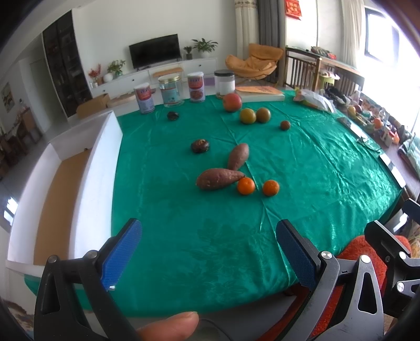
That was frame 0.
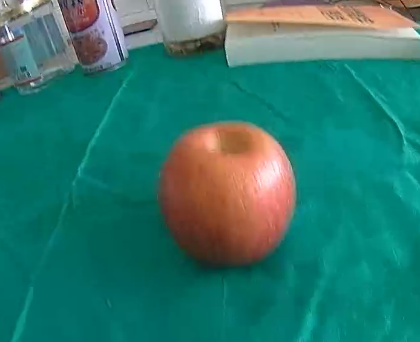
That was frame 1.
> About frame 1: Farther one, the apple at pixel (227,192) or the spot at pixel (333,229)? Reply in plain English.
I'd go with the spot at pixel (333,229).
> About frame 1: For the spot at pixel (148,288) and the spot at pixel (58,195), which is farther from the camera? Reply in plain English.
Farther: the spot at pixel (58,195)
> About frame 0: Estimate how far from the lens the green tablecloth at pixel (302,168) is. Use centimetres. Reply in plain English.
Roughly 33.1 centimeters from the viewpoint.
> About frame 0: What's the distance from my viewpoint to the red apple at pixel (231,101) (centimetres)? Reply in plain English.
48.6 centimeters, roughly.
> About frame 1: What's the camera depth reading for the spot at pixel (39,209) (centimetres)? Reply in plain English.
I'd estimate 24.4 centimeters.
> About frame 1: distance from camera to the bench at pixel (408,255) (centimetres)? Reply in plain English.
Depth: 15.8 centimeters.
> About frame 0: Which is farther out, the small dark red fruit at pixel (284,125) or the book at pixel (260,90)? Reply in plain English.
It's the book.
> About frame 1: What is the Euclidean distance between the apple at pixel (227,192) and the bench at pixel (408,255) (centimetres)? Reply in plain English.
approx 9.5 centimeters
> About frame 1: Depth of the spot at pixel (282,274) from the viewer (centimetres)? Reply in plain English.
The camera is 16.6 centimeters from the spot at pixel (282,274).
